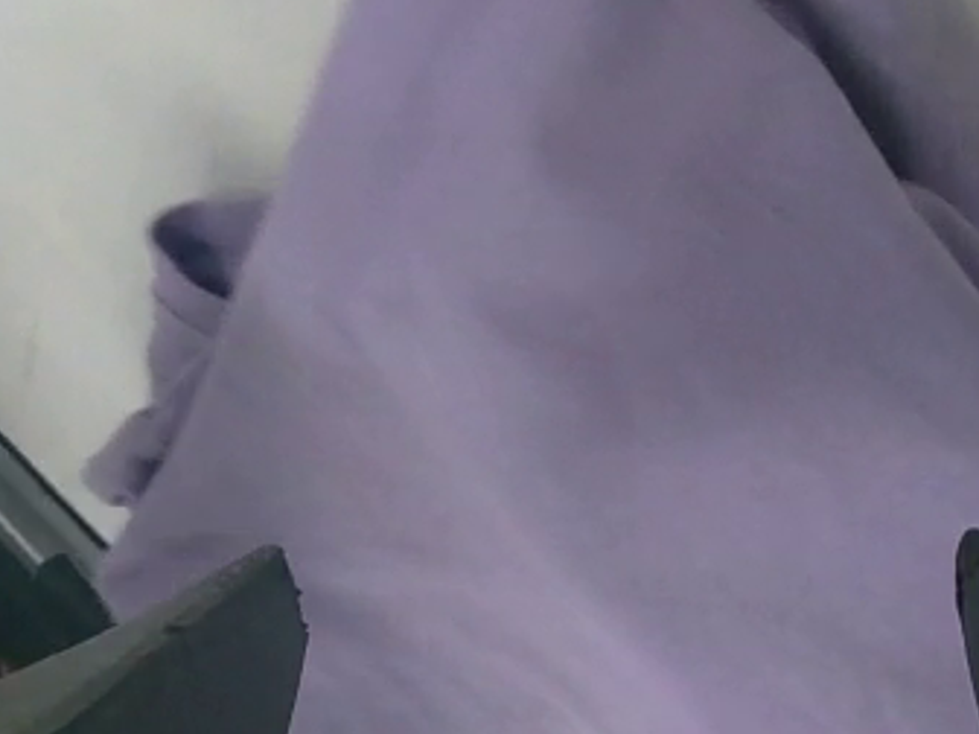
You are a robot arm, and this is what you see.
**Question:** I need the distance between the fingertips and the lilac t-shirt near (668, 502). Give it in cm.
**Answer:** 8

